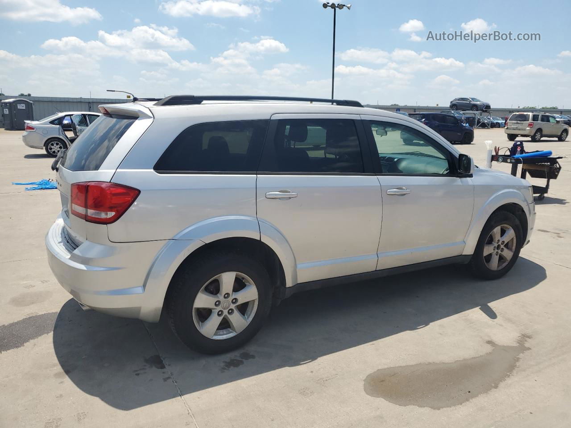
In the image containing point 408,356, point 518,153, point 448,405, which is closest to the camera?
point 448,405

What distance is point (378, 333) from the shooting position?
3812mm

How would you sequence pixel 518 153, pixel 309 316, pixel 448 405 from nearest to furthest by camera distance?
pixel 448 405 → pixel 309 316 → pixel 518 153

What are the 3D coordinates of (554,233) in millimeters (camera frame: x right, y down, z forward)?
(4051, 299, 6965)

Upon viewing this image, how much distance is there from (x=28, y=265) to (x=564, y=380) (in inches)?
207

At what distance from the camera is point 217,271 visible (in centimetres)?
320

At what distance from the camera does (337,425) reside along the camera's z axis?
269cm

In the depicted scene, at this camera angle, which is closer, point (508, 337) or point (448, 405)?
point (448, 405)

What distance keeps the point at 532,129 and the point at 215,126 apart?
28.7 meters

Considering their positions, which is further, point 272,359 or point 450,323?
point 450,323

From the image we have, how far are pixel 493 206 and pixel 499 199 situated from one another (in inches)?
4.6

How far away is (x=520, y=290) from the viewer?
4.77 m

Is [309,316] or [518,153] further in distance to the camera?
[518,153]

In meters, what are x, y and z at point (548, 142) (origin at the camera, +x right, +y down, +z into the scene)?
(16.25, -4.42, 28.55)

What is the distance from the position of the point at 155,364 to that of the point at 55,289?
1.90 metres

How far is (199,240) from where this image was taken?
3.11 metres

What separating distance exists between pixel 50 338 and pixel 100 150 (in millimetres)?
1593

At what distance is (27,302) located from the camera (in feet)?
14.0

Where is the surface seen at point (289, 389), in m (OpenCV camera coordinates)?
(0.03, 1.15, 3.03)

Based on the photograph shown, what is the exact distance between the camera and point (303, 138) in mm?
3674

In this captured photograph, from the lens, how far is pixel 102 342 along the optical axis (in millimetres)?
3570

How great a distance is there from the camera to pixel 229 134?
336cm

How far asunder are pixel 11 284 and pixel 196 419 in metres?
3.02
